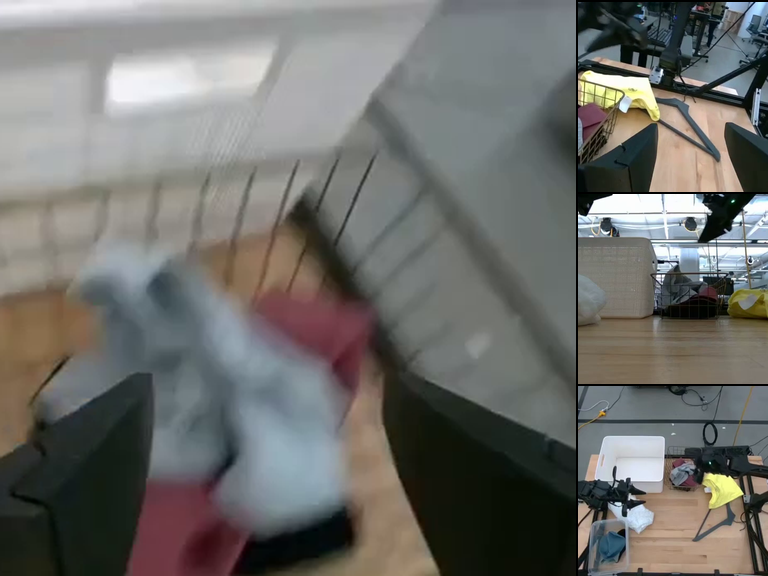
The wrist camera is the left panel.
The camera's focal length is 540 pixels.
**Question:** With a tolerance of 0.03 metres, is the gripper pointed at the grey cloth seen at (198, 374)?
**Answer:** no

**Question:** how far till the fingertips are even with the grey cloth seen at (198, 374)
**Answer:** around 13 centimetres

